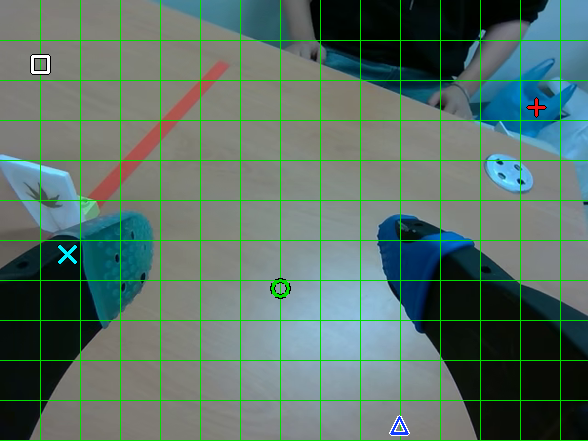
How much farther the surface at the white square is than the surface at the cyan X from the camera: 39 cm.
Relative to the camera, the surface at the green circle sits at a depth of 37 cm.
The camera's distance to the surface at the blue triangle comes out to 31 cm.
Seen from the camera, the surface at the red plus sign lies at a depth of 159 cm.
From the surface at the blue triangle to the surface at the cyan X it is 32 cm.
